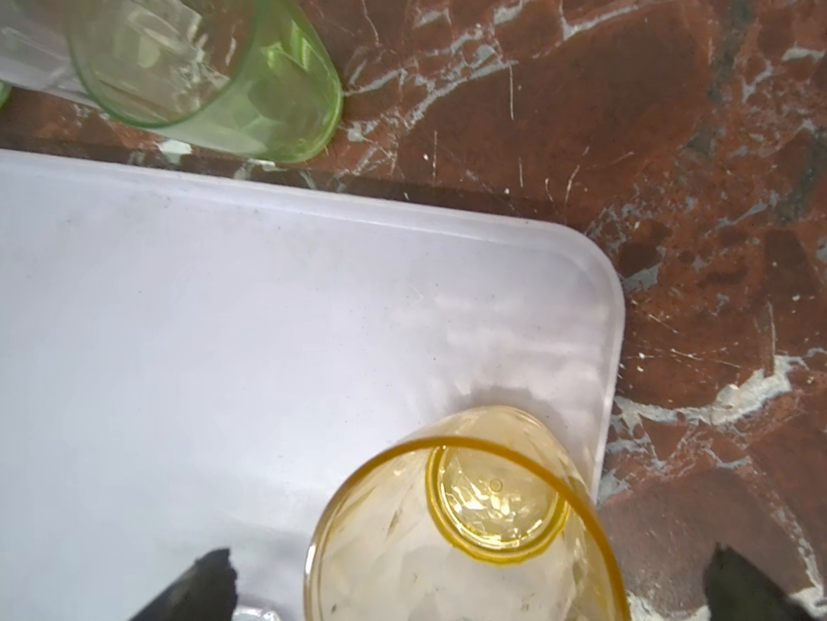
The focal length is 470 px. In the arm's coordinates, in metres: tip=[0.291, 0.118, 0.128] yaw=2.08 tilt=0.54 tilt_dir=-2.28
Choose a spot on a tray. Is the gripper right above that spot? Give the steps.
Tray: at (136, 330)
Going straight down, the gripper lands at: (524, 436)
Gap right in the picture ≈ -0.199 m
Gap up in the picture ≈ 0.042 m
Picture right, in the arm's axes = (cos(yaw), sin(yaw)) = (cos(2.08), sin(2.08)) = (-0.487, 0.873)
Picture up, in the arm's axes = (-sin(yaw), cos(yaw)) = (-0.873, -0.487)
Move = gap right · picture right + gap up · picture up = -0.199 · (-0.487, 0.873) + 0.042 · (-0.873, -0.487) = (0.060, -0.194) m
Target = tip + move = (0.291, 0.118) + (0.060, -0.194) = (0.351, -0.076) m
Length of the move = √(0.060² + (-0.194)²) = 0.203 m
Lined up (within 0.02 m)? 0.203 ≥ 0.02, so no
